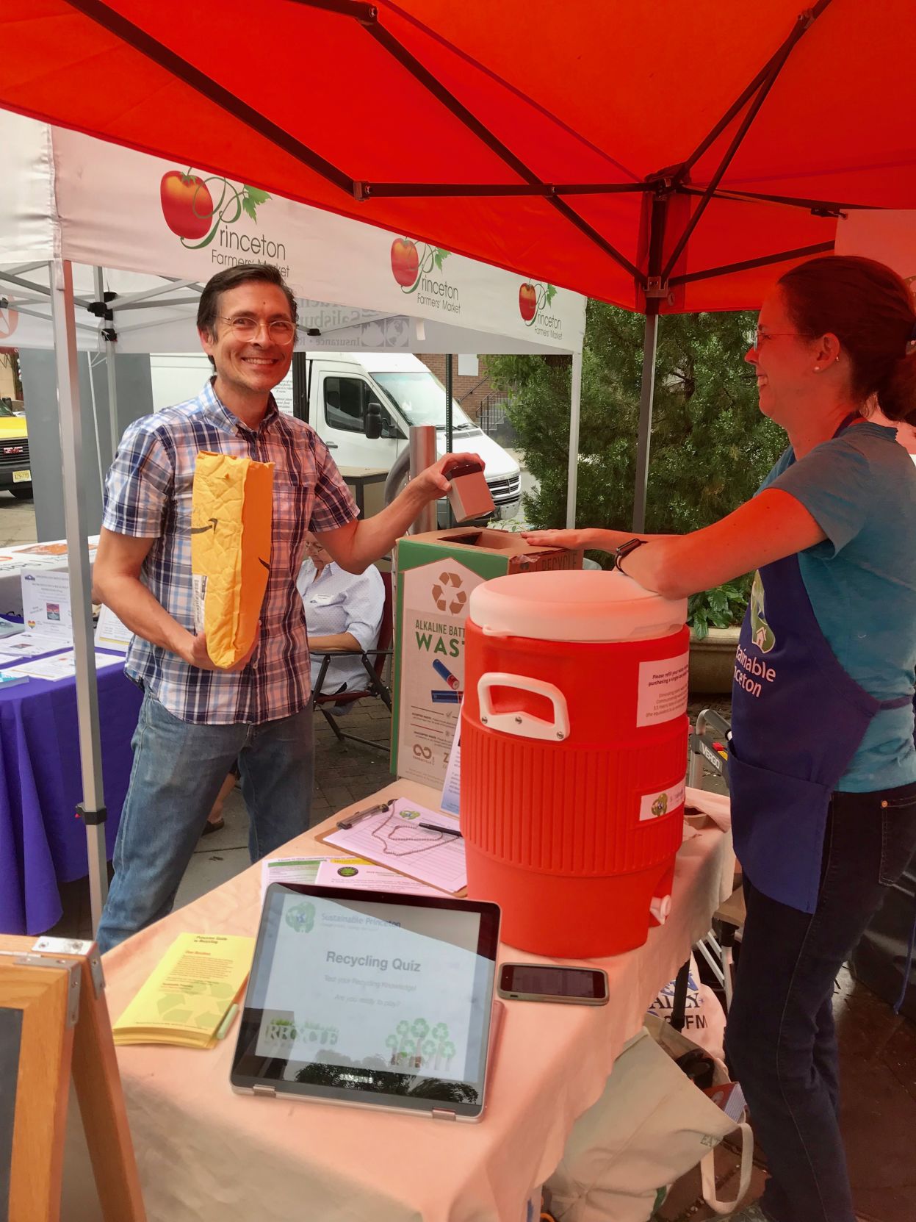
est. length of the yellow padded envelope - 1.1 ft
farther from viewpoint the white cooler lid vs the cardboard battery collection box @ (442, 632) - the cardboard battery collection box
range to the clipboard with paper - 6.1 ft
